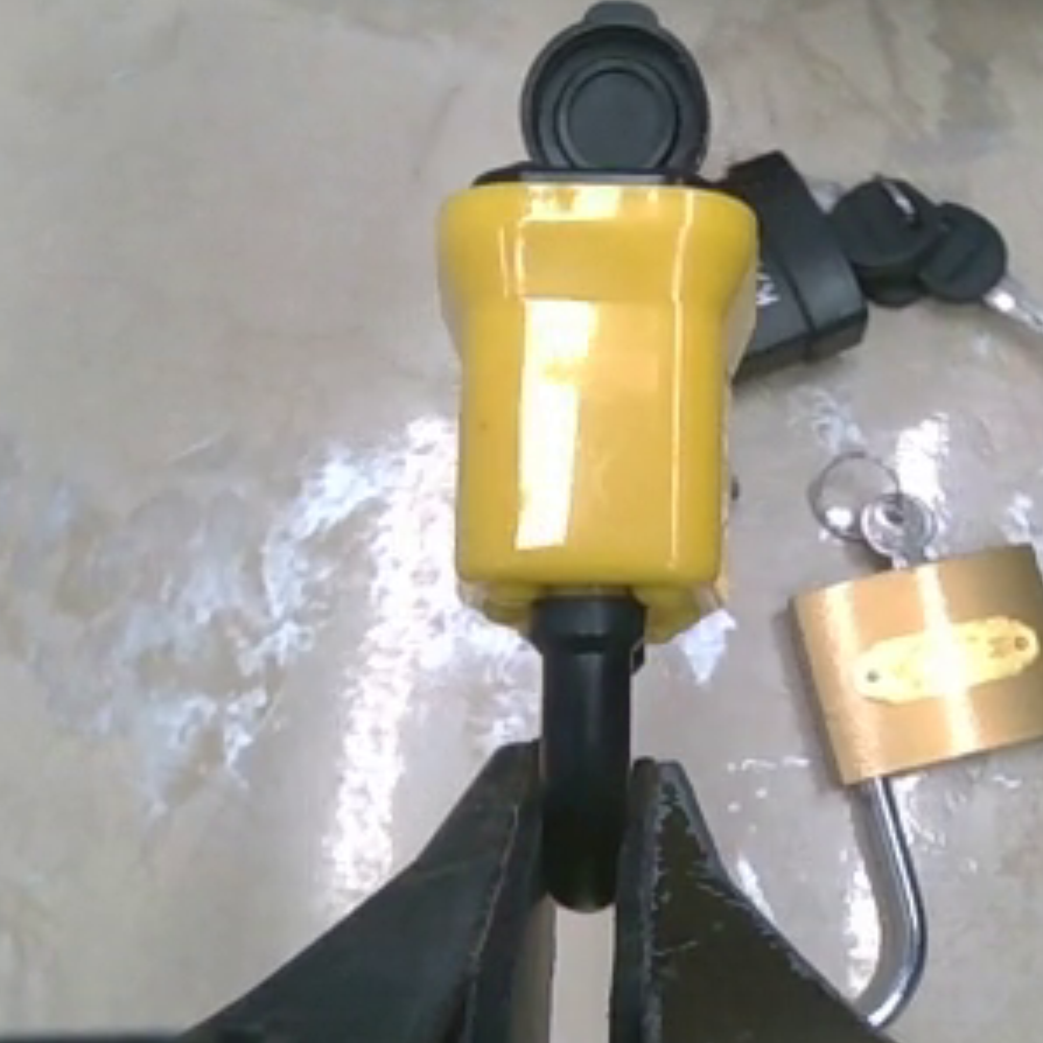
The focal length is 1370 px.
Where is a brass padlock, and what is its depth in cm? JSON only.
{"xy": [936, 659], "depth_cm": 34.2}
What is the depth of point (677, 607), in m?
0.121
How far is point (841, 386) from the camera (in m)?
0.378
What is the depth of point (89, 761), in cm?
33.2
